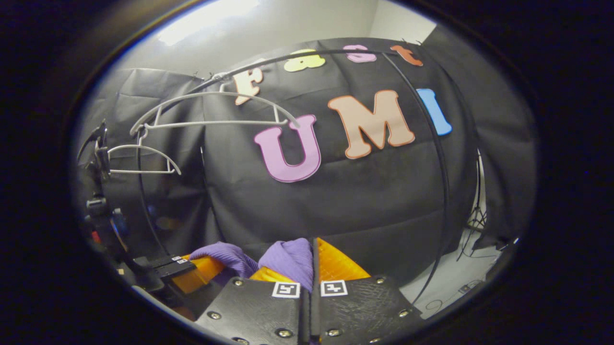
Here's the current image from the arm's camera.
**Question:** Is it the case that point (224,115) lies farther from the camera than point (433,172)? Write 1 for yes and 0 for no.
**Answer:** 1

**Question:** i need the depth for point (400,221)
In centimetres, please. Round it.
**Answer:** 56 centimetres

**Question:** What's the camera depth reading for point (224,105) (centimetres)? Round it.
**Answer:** 71 centimetres

